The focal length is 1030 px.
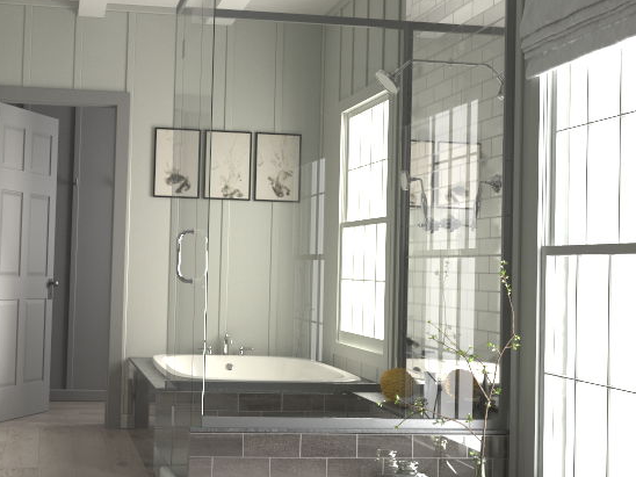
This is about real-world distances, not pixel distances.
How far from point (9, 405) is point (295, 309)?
11.4ft

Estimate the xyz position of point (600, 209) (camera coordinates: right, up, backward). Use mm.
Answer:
(944, 99, -3604)

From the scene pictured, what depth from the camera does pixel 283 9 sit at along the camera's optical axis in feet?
13.0

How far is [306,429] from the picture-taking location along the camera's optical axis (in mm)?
3901

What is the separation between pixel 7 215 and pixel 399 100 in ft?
11.5

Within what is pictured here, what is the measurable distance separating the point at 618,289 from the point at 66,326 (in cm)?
525

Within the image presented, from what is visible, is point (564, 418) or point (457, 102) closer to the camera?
point (564, 418)

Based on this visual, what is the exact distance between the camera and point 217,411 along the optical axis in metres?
3.86

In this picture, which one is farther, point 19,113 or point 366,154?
point 19,113

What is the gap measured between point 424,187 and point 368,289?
459 mm

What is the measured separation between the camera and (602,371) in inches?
138

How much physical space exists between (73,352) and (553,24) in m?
5.14

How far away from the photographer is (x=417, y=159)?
13.4ft

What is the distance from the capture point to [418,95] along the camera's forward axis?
4.10 metres

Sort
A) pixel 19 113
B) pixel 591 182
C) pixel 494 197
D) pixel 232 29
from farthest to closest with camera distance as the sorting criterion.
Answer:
pixel 19 113 > pixel 494 197 > pixel 232 29 > pixel 591 182

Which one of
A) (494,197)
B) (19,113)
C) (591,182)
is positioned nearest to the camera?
(591,182)

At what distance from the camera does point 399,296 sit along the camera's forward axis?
4.05m

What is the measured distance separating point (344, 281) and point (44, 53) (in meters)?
3.42

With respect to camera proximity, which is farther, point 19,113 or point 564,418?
point 19,113

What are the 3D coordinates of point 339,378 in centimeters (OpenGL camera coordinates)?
(8, -54, -398)

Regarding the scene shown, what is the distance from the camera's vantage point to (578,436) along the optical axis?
3.63 meters

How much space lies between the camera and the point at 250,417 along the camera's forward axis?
3884mm

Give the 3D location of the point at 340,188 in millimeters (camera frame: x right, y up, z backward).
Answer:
(84, 193, -4002)
